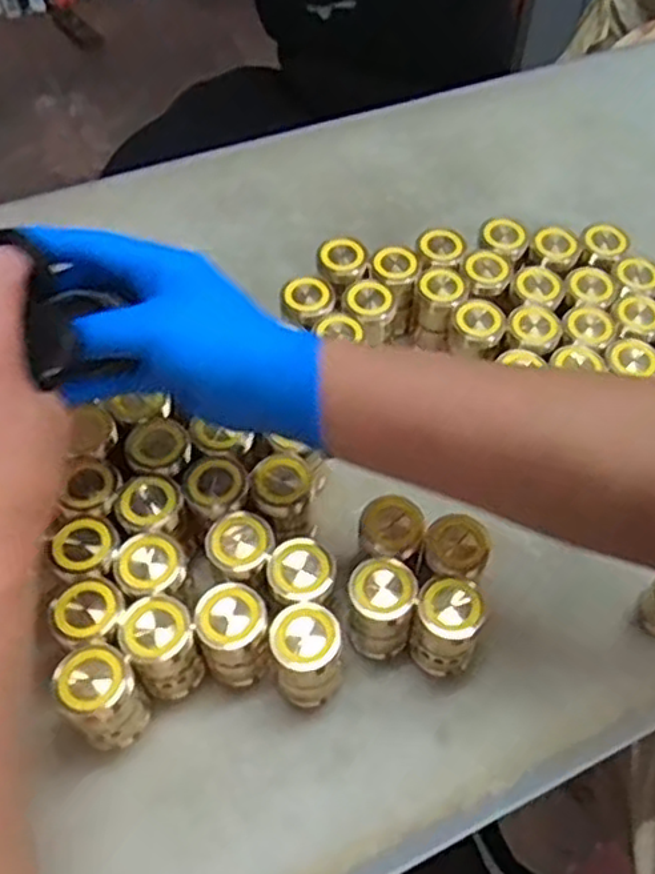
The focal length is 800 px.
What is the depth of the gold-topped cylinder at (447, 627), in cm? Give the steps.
Edges: (447, 577), (447, 678)
True size ≈ 5.9 cm
Size in the image = 678 - 577 = 101 px
Depth = focal length * true size / size in the image = 800 * 5.9 / 101 = 46.7 cm
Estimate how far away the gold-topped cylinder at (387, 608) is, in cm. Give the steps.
Edges: (382, 557), (382, 660)
True size ≈ 6.1 cm
Size in the image = 660 - 557 = 103 px
Depth = focal length * true size / size in the image = 800 * 6.1 / 103 = 47.4 cm
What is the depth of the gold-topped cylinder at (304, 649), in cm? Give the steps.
Edges: (304, 602), (304, 710)
True size ≈ 6.1 cm
Size in the image = 710 - 602 = 108 px
Depth = focal length * true size / size in the image = 800 * 6.1 / 108 = 45.2 cm
